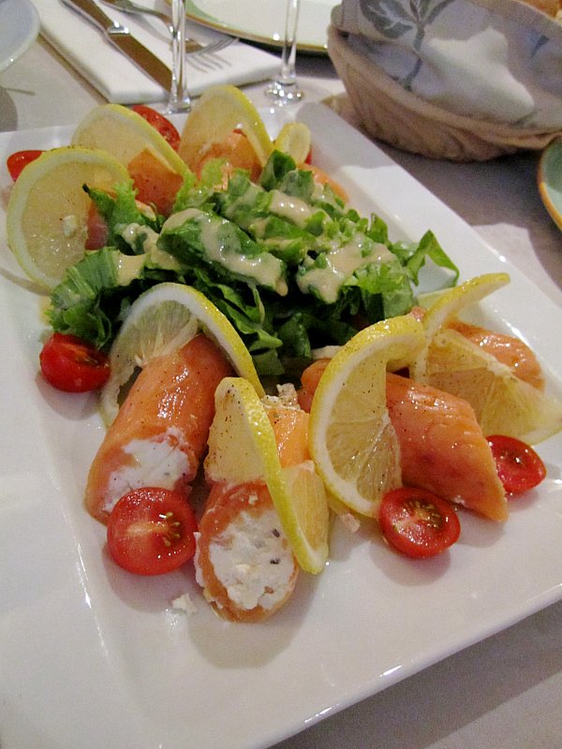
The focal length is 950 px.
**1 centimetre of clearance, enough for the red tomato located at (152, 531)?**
no

